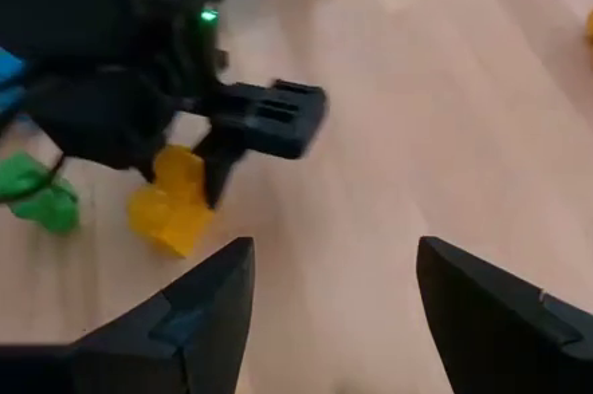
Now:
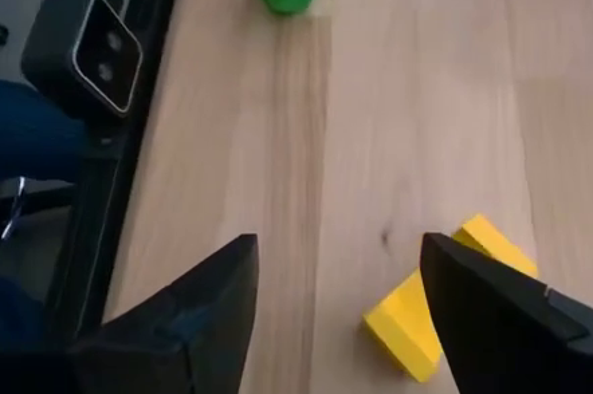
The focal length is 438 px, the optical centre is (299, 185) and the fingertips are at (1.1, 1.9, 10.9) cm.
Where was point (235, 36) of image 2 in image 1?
[30, 263]
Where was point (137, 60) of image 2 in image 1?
out of view
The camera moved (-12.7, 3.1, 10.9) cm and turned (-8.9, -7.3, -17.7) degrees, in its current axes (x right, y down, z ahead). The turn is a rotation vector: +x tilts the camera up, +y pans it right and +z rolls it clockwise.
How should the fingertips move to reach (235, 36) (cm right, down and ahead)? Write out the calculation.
In image 1: (30, 263)
Lens distortion: small
With the camera's turn undone = (30, 263) rotated by (8.9, 7.3, 17.7) degrees = (101, 121)
Disparity in x = 101 - 235 = -134 px
Pixels from centre = 101 - 299 = -198 px
Depth = (focal length × move right - pixels from centre × move ahead) / disparity = (438 × (-12.7) - (-198) × 10.9) / (-134) = (-5562.6 - (-2158.2)) / (-134) = -3404.4 / (-134) = 25.4 cm
Right of the camera = (x - centre x) × depth / focal length = (235 - 299) × 25.4 / 438 = -3.7 cm
Down from the camera = (y - centre y) × depth / focal length = (36 - 185) × 25.4 / 438 = -8.6 cm
From the fingertips = (right, down, depth) - fingertips = (-3.7, -8.6, 25.4) - (1.1, 1.9, 10.9) = (-4.8, -10.5, 14.5) cm
Would the fingertips close on that exact spot? no
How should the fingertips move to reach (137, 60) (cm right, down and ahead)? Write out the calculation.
In image 1: out of view, so can't triangulate
Depth ≈ 22.4 cm
Right of the camera = (x - centre x) × depth / focal length = (137 - 299) × 22.4 / 438 = -8.3 cm
Down from the camera = (y - centre y) × depth / focal length = (60 - 185) × 22.4 / 438 = -6.4 cm
From the fingertips = (right, down, depth) - fingertips = (-8.3, -6.4, 22.4) - (1.1, 1.9, 10.9) = (-9.4, -8.3, 11.5) cm
Would the fingertips close on that exact spot? no
